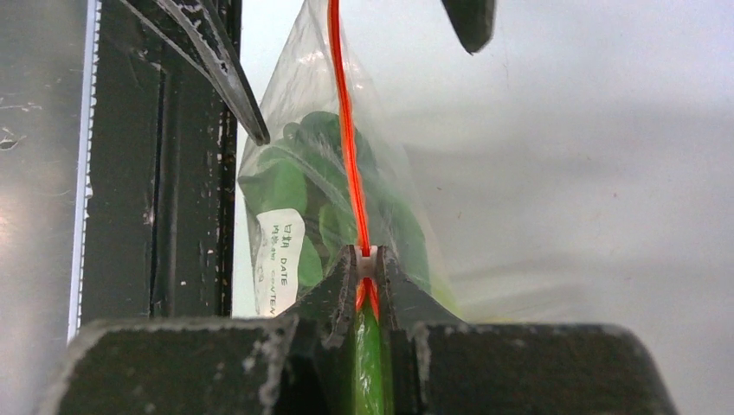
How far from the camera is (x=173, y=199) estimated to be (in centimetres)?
36.4

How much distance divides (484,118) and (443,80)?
6.6 cm

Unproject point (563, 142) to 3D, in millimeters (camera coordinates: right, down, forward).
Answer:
(238, -83, 457)

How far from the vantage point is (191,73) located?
1.238 feet

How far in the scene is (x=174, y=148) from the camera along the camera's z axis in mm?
369

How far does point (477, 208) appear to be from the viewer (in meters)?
0.428

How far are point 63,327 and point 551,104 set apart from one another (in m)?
0.573

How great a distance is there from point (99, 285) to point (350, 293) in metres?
0.355

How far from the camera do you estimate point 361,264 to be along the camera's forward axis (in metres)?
0.119

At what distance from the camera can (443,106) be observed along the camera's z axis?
43.2 cm

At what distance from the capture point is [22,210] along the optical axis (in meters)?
0.339

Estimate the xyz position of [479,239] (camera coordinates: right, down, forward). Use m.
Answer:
(0.125, 0.034, 0.425)

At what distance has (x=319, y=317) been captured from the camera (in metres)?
0.077

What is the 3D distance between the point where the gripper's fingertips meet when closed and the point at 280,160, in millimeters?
71

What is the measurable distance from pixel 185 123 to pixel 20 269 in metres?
0.197

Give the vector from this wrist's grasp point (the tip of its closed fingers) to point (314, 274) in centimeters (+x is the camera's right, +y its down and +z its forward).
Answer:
(-2.4, 1.1, 1.3)

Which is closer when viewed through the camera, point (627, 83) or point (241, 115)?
point (241, 115)

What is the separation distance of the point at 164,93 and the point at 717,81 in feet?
2.304

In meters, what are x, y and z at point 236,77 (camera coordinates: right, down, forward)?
(-0.041, -0.040, 0.113)

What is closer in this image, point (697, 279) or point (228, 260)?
point (228, 260)

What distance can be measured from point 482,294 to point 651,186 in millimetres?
274

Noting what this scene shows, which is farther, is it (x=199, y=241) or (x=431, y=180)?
(x=431, y=180)

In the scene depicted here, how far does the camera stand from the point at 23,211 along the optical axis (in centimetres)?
33.9

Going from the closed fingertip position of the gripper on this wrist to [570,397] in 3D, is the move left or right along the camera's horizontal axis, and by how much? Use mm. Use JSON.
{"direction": "right", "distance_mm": 17}

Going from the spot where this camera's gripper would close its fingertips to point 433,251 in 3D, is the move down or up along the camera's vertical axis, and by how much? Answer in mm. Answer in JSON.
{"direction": "down", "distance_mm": 30}

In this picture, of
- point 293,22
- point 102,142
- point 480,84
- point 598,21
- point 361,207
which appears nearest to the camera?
point 361,207

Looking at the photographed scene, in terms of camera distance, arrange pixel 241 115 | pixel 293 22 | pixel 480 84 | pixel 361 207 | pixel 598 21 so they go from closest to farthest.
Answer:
pixel 241 115 < pixel 361 207 < pixel 293 22 < pixel 480 84 < pixel 598 21
